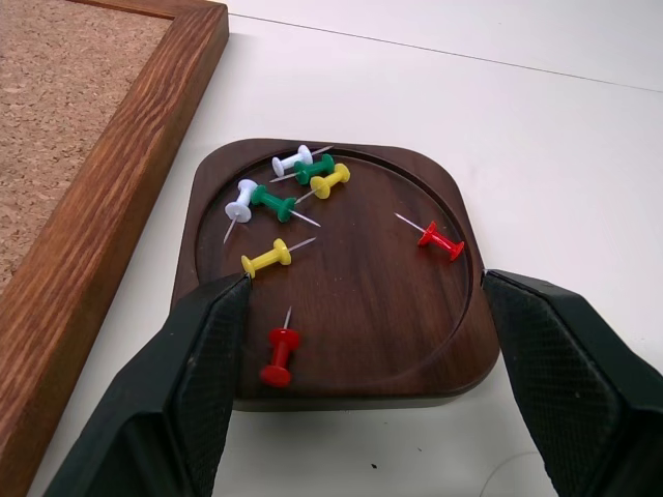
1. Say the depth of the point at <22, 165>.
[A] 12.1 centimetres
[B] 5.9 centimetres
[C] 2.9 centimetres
[A] 12.1 centimetres
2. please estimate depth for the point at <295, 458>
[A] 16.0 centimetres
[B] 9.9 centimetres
[B] 9.9 centimetres
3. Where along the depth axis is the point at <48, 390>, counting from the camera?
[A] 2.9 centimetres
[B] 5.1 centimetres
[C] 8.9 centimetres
[C] 8.9 centimetres
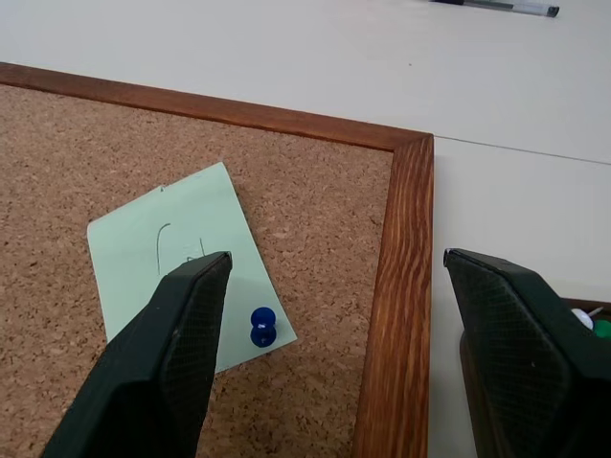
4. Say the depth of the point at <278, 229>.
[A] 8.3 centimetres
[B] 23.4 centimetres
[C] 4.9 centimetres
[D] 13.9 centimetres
[D] 13.9 centimetres
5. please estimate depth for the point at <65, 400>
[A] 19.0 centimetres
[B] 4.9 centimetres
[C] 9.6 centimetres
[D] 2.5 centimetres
[C] 9.6 centimetres
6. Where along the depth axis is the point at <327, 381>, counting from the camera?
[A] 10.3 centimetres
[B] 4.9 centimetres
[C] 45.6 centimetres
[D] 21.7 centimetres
[A] 10.3 centimetres
